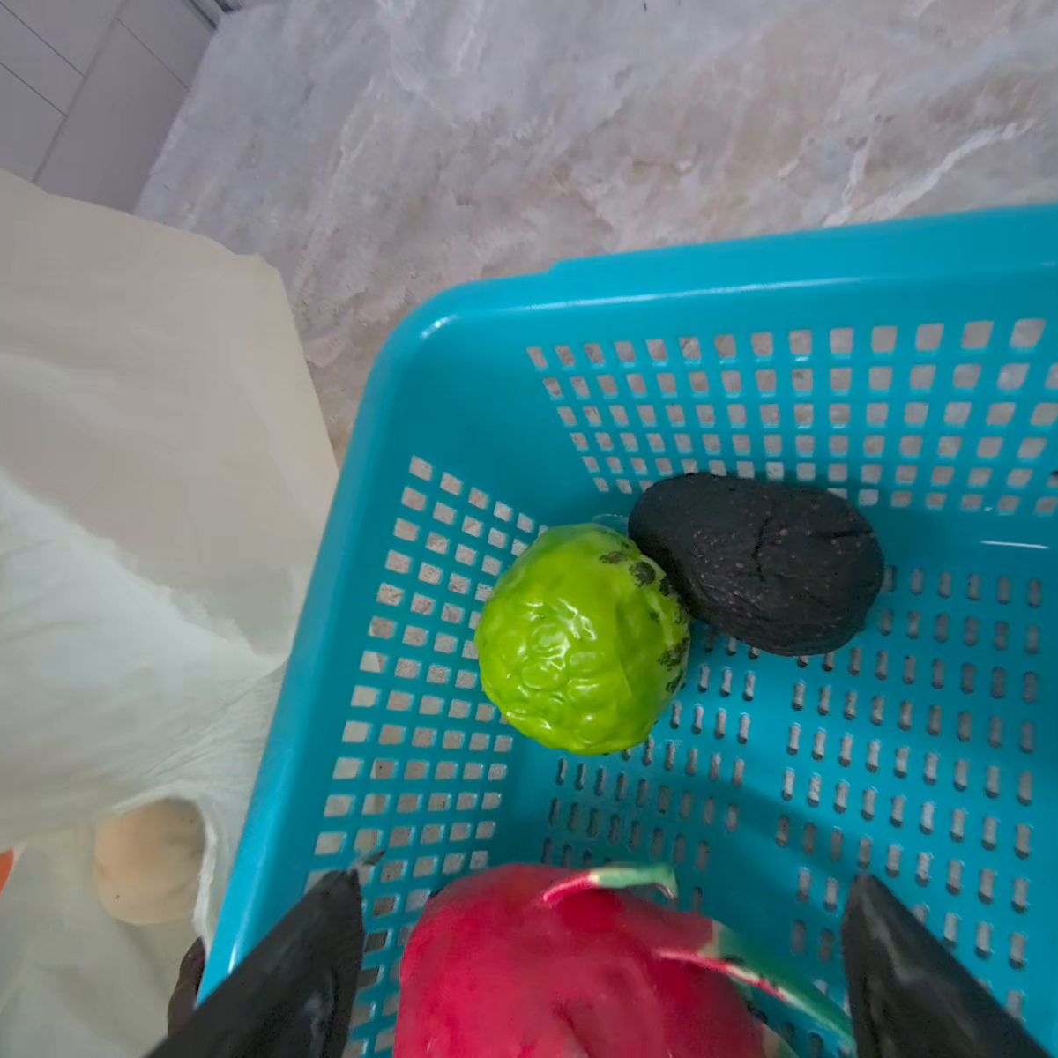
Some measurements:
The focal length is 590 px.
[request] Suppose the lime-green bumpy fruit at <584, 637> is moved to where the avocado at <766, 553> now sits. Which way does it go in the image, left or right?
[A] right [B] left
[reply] A
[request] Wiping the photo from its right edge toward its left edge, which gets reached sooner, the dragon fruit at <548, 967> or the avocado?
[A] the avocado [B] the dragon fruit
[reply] A
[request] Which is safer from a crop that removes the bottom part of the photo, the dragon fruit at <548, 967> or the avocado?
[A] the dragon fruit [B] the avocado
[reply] B
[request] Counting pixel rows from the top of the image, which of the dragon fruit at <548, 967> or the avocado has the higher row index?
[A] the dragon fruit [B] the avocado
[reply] A
